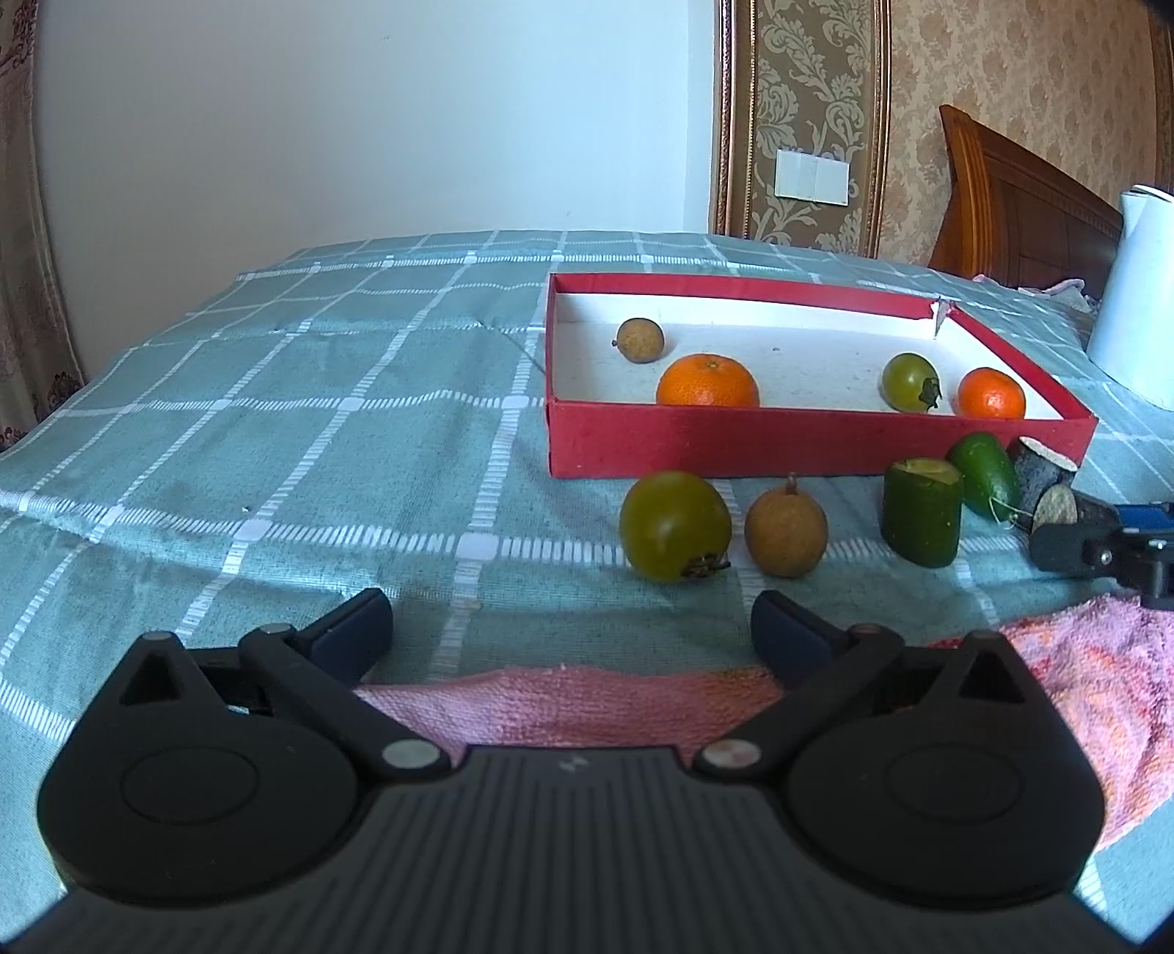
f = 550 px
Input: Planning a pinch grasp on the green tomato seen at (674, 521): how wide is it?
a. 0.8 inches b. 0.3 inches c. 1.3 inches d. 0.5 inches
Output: c
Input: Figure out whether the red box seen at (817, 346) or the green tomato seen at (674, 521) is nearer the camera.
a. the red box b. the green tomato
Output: b
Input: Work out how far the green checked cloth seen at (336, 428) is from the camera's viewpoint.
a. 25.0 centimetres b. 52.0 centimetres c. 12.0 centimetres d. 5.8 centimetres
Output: a
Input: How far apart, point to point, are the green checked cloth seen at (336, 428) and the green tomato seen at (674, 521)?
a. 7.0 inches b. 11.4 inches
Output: a
